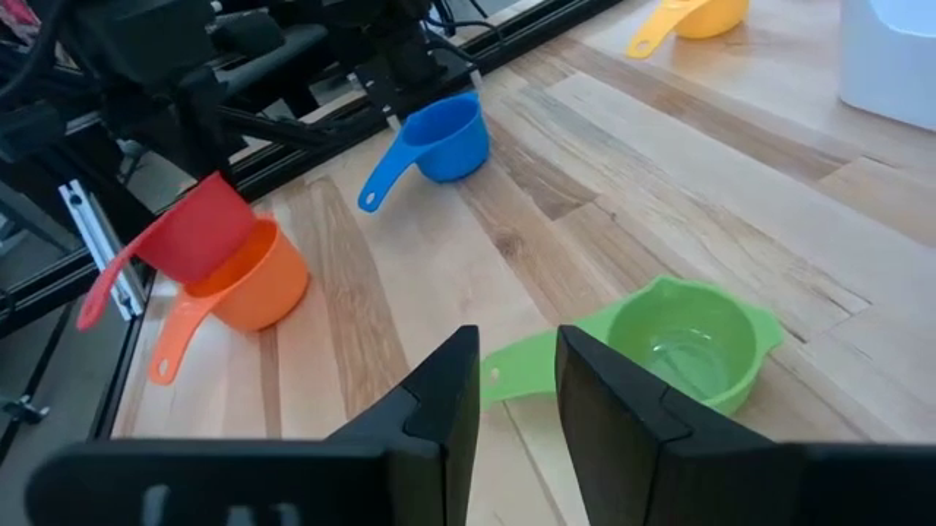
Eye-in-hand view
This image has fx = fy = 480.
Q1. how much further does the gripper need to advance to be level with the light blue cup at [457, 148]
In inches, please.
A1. 12.3 inches.

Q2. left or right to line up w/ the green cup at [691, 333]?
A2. Right.

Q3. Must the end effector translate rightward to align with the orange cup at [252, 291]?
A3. No.

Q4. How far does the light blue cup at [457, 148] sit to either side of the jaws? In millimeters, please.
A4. 27 millimeters to the left.

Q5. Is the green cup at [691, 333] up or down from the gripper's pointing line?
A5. Down.

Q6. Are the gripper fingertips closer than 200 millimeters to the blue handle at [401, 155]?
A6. No.

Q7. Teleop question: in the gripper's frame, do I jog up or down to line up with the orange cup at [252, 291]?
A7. Down.

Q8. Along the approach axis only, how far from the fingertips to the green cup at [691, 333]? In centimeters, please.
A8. 11.0 centimeters.

